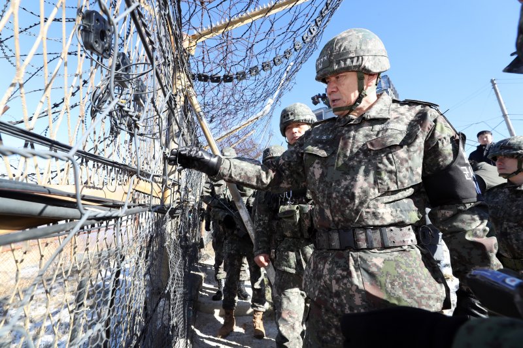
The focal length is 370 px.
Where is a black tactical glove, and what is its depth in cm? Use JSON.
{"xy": [195, 159], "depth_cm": 140.3}
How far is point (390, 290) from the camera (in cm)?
118.9
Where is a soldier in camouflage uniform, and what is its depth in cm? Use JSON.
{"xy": [235, 258], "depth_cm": 305.9}
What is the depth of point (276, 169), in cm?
157.7
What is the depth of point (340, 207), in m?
1.32
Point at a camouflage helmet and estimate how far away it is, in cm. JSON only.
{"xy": [352, 54], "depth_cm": 141.2}
